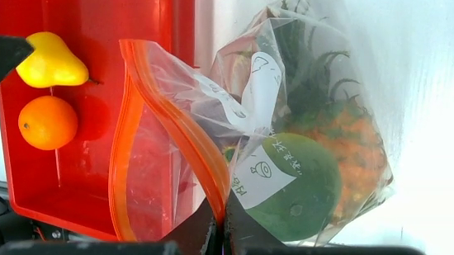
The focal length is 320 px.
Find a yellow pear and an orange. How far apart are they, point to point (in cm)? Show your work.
Yellow pear: pixel (50, 66), depth ~ 42.0 cm
Orange: pixel (47, 120), depth ~ 43.3 cm
Offset across the image ~ 7.1 cm
Depth offset = 43.3 - 42.0 = 1.3 cm
Distance = sqrt(offset across the image**2 + depth offset**2) = sqrt(7.1**2 + 1.3**2) = 7.2 cm
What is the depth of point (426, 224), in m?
0.314
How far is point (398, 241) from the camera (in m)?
0.328
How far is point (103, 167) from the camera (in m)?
0.477
